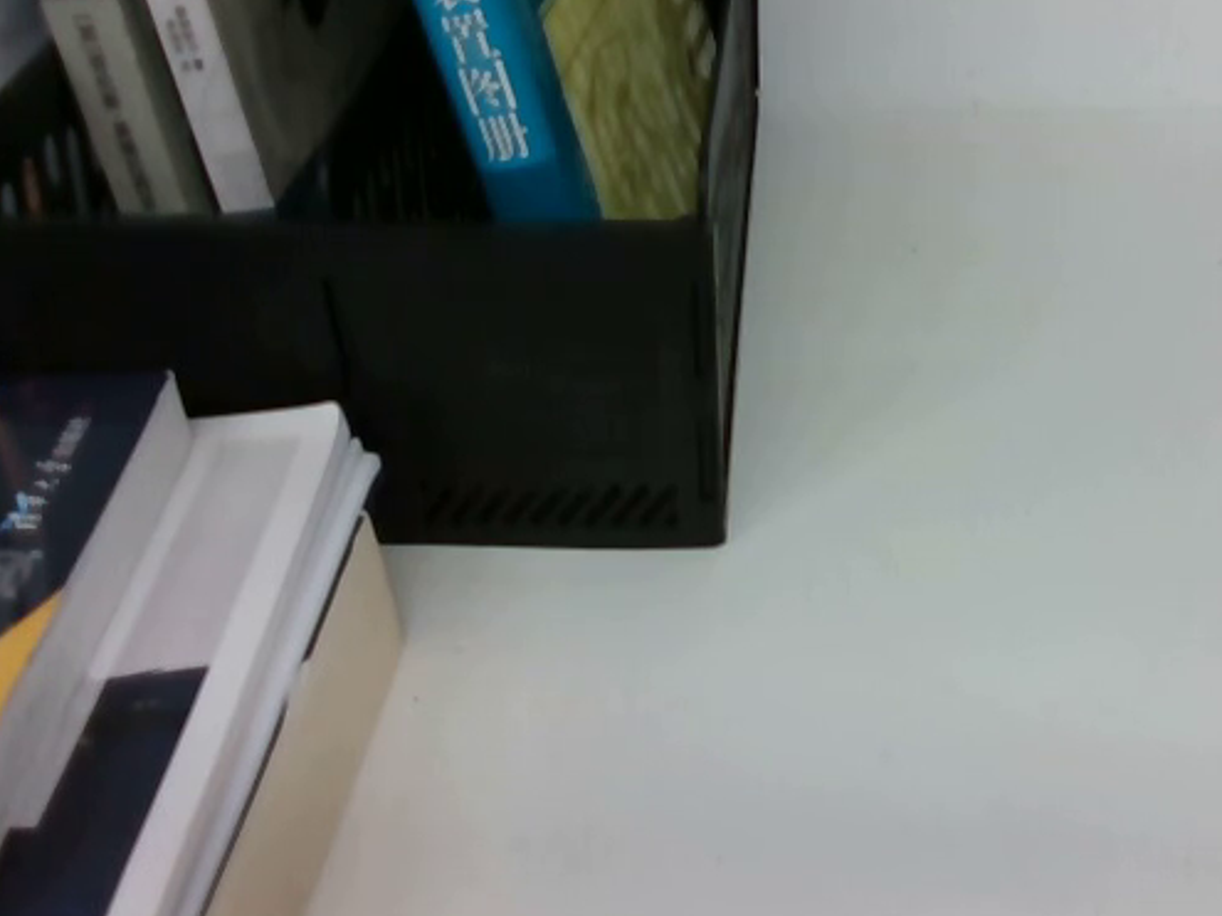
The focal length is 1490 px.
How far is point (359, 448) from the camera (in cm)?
34.2
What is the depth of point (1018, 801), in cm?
31.3
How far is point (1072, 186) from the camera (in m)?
0.51
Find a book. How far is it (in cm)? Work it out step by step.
Location: (102, 28)
Edge pixels: (68, 73), (156, 40)
Apparent size = sqrt((156 - 68)^2 + (73 - 40)^2) = 94 px
True size ≈ 2.2 cm
Depth = focal length * true size / apparent size = 1490 * 2.2 / 94 = 34.9 cm
